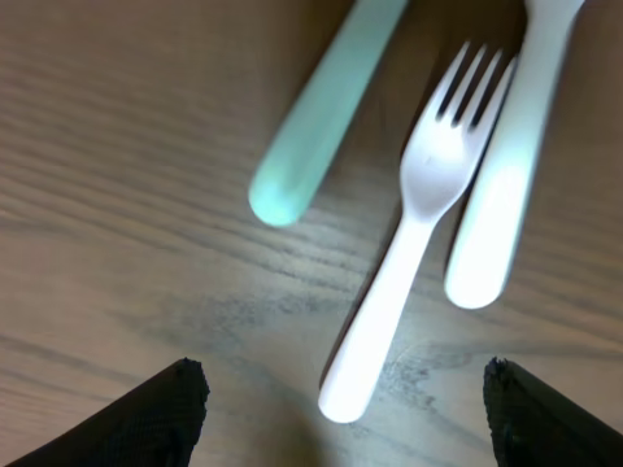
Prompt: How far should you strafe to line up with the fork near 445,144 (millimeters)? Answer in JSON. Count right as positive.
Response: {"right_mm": 37}

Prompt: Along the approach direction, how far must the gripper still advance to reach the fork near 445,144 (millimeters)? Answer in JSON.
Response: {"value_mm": 75}

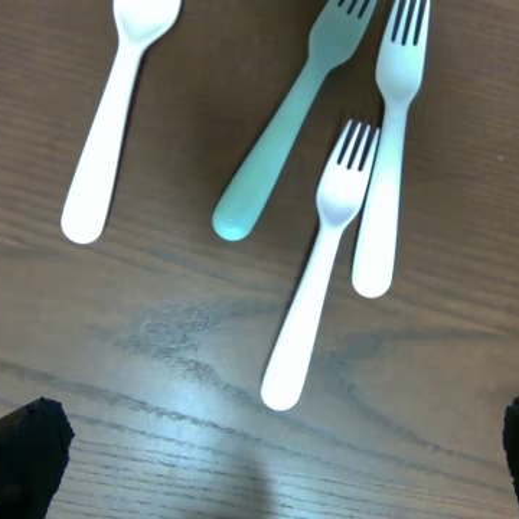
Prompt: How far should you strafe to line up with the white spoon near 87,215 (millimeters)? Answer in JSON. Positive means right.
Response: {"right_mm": -103}

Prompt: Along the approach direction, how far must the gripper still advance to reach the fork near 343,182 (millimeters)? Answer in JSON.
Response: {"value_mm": 176}

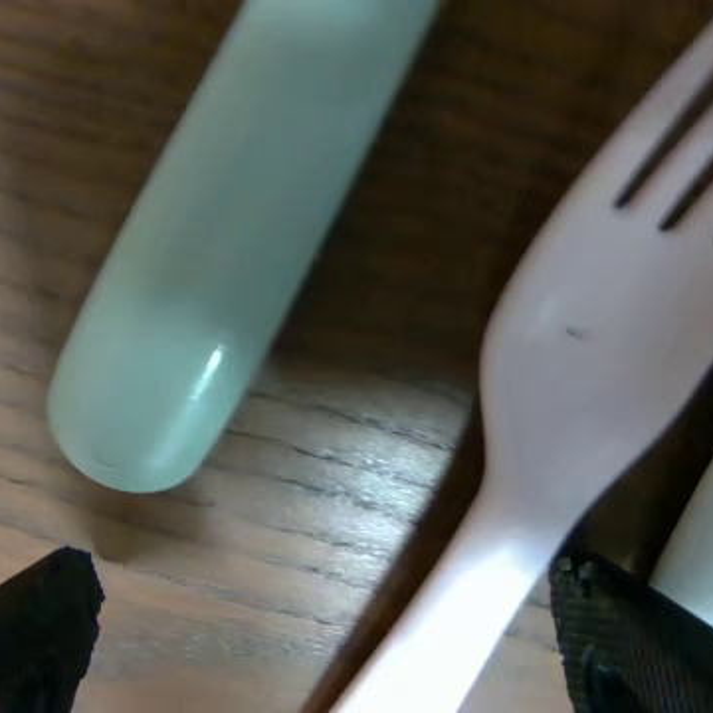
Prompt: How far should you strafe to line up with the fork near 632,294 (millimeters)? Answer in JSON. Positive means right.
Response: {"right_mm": 38}

